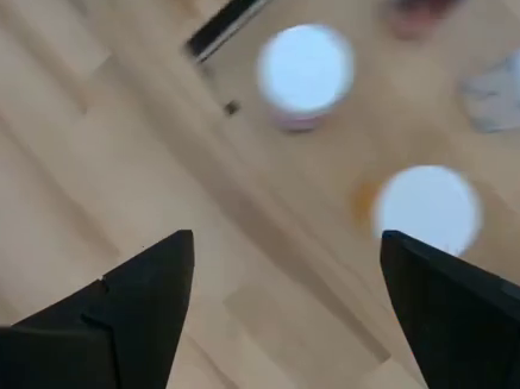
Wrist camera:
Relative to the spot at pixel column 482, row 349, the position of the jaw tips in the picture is higher.
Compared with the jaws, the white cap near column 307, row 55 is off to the right.
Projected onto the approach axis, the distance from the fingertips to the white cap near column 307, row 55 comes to 0.080 metres.
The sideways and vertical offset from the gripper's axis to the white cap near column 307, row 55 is 0.012 metres to the right and 0.047 metres up.
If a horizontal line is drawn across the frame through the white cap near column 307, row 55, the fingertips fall below it.
